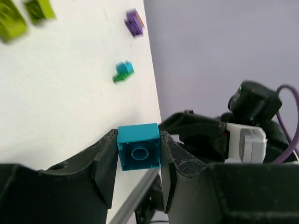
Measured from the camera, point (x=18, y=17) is 23.4 cm away.
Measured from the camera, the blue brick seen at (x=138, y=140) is 13.3 cm away.
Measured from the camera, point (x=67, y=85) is 32.9 cm away.
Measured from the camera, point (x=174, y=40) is 72.6 cm away.
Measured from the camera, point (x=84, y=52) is 37.1 cm away.
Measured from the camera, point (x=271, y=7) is 58.7 cm away.
